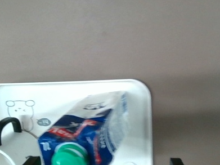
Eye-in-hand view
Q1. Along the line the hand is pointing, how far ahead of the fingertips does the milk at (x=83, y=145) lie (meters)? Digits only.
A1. 0.013

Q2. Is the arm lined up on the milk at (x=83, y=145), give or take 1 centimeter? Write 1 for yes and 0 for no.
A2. 0

